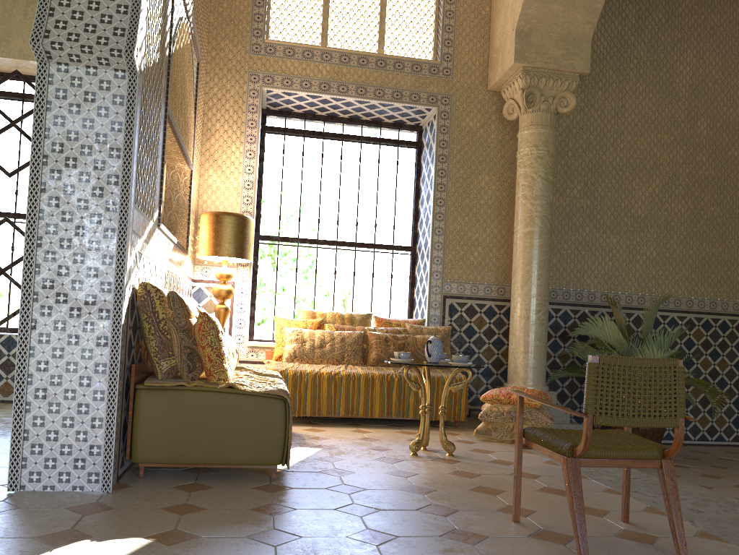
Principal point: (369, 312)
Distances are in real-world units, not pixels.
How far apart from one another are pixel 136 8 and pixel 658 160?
9210mm

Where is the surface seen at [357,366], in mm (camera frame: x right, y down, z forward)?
(-170, 762, 9115)

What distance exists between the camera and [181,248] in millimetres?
7899

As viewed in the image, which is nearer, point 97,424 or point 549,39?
point 97,424

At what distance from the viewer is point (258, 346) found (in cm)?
978

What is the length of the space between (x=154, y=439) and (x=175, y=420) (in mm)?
219

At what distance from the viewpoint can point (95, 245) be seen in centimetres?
467

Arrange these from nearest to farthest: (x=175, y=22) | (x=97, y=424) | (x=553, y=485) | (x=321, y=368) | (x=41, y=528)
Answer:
(x=41, y=528)
(x=97, y=424)
(x=553, y=485)
(x=175, y=22)
(x=321, y=368)

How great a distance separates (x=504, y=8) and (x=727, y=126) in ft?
15.2

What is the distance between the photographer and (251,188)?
9.82 m

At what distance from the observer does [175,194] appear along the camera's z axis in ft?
27.2

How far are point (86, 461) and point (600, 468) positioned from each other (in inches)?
192

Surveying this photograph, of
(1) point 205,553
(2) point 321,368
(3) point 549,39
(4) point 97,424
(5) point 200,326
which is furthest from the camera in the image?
(3) point 549,39

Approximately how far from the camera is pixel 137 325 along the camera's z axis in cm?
546

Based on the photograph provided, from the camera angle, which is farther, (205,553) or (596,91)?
(596,91)

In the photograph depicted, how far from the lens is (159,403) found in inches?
200

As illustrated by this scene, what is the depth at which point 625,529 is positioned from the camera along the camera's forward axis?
4.44 meters

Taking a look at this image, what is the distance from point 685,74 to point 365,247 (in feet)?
20.8

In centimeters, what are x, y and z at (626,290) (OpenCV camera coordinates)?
(437, -38, 1085)

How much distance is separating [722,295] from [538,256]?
397 centimetres

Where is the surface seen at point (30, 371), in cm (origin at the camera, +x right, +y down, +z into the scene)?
(-243, 41, 458)

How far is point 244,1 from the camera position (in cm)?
986

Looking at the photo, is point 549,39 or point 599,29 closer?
point 549,39
